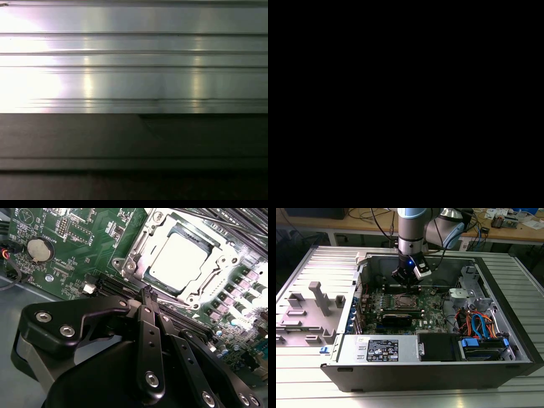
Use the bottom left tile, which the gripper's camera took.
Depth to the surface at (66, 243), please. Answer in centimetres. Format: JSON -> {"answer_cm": 14.8}
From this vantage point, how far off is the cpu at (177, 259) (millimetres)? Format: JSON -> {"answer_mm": 147}
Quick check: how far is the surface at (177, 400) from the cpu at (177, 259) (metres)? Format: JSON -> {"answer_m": 0.115}
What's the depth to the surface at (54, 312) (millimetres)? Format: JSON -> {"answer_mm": 79}
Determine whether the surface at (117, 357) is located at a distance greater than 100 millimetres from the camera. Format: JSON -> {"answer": false}
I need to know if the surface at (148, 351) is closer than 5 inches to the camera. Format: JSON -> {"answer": true}
